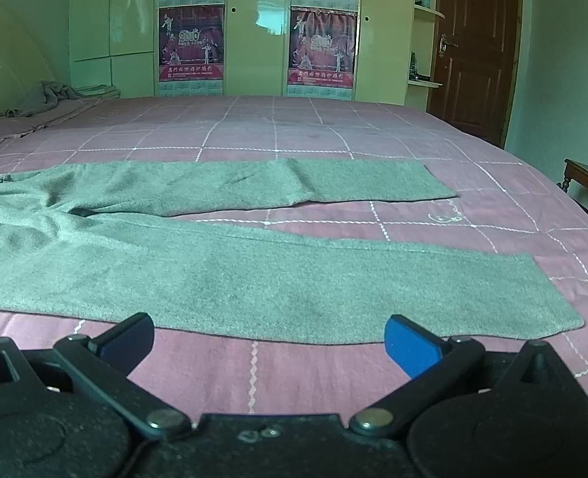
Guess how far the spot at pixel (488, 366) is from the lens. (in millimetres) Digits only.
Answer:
83
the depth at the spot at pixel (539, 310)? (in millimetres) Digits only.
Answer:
267
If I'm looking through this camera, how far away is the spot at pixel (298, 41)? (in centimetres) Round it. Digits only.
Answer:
163
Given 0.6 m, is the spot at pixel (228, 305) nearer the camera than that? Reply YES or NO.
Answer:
YES
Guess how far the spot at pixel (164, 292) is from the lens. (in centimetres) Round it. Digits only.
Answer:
26
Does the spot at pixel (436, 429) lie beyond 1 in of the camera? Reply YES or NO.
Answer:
YES
